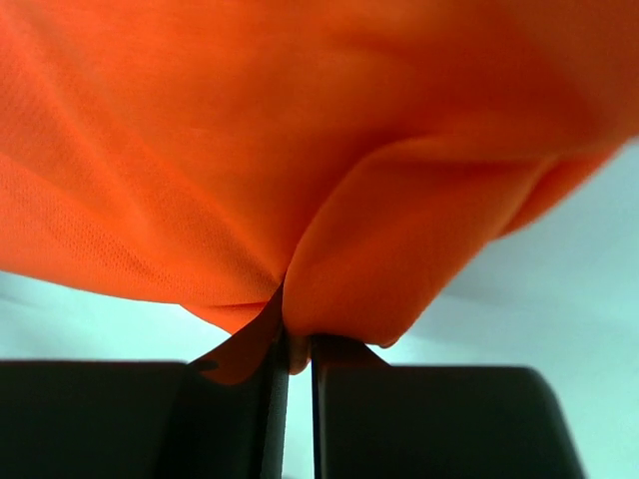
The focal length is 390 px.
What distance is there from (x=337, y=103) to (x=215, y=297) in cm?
9.1

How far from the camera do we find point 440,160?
0.347ft

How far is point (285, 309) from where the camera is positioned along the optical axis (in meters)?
0.111

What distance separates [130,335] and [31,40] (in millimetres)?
220

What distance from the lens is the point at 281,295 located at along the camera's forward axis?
12.5 cm

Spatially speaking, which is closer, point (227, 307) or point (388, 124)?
point (388, 124)

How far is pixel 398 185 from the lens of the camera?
0.365 feet

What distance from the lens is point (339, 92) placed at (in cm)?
10.4

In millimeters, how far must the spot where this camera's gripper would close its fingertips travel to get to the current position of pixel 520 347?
98

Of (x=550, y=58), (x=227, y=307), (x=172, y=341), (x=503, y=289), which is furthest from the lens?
(x=172, y=341)

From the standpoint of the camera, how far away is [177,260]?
0.486 ft

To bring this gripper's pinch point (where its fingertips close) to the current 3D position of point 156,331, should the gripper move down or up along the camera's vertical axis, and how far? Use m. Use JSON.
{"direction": "down", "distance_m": 0.043}

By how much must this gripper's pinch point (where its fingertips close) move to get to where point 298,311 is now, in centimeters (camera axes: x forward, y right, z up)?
(-4.2, 0.0, -0.2)

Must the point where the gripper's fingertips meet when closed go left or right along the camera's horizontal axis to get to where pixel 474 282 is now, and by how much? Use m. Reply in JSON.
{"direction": "right", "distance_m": 0.065}

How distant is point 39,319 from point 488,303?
34.6 centimetres

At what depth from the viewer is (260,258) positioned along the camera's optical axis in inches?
5.57

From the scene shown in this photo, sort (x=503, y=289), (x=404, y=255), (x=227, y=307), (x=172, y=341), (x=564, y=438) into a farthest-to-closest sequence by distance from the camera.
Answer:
(x=172, y=341), (x=227, y=307), (x=503, y=289), (x=404, y=255), (x=564, y=438)

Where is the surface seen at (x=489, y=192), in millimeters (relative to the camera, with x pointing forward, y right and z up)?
(105, 46, 14)

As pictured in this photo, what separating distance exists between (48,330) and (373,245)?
34.2cm

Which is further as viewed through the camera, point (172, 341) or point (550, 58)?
point (172, 341)

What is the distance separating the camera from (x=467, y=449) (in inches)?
1.14

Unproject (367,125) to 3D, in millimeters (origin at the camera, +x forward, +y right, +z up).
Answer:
(108, 13, 33)

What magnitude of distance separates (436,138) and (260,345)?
7.0 centimetres

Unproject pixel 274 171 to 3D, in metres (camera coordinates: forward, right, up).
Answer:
(0.122, -0.014, 0.023)

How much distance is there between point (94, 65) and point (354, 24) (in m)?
0.078

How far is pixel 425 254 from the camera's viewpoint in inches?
4.28
